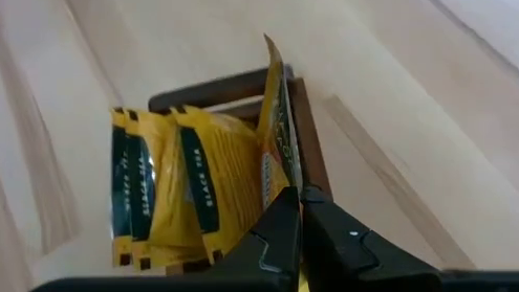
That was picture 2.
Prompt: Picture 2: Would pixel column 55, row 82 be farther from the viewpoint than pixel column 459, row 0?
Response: Yep

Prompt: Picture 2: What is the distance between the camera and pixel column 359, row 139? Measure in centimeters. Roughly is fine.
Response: 20 centimeters

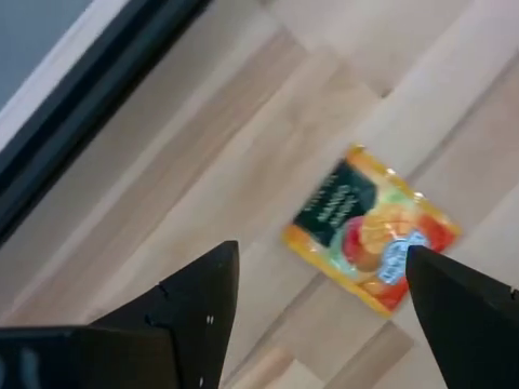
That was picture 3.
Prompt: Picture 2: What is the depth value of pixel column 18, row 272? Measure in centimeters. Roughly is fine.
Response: 22 centimeters

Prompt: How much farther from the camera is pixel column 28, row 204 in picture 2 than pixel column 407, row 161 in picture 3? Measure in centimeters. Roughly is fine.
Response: 5 centimeters

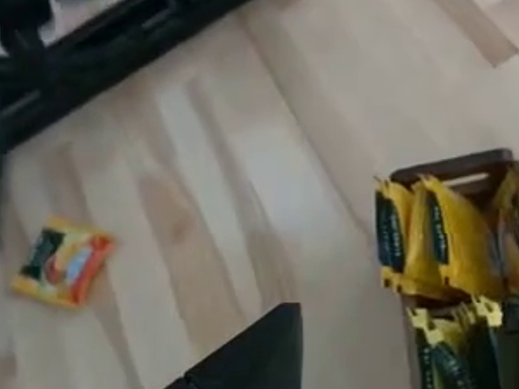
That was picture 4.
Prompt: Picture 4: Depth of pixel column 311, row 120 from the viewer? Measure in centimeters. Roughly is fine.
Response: 44 centimeters

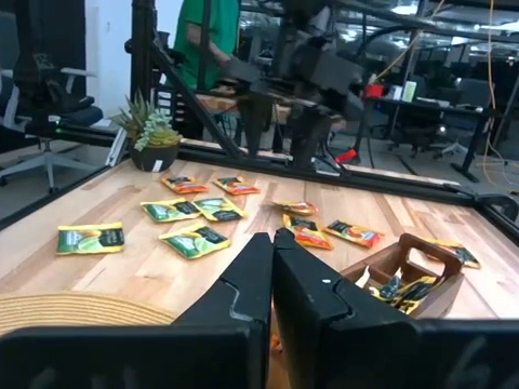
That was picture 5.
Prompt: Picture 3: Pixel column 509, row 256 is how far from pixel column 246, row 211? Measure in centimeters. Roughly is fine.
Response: 15 centimeters

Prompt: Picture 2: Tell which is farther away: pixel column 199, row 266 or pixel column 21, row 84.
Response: Pixel column 21, row 84

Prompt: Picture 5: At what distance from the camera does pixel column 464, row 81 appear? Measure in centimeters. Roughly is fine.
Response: 382 centimeters

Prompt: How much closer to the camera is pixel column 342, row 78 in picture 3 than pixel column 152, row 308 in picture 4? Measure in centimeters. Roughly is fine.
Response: 24 centimeters

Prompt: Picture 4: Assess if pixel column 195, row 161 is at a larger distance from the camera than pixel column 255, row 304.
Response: Yep

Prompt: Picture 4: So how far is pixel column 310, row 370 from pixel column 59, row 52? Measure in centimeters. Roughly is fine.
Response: 39 centimeters

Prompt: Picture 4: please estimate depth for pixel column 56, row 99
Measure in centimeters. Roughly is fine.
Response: 55 centimeters

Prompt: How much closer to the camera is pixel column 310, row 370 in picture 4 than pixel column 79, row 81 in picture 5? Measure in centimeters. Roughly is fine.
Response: 250 centimeters

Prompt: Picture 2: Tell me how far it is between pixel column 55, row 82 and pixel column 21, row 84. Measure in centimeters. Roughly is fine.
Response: 3 centimeters

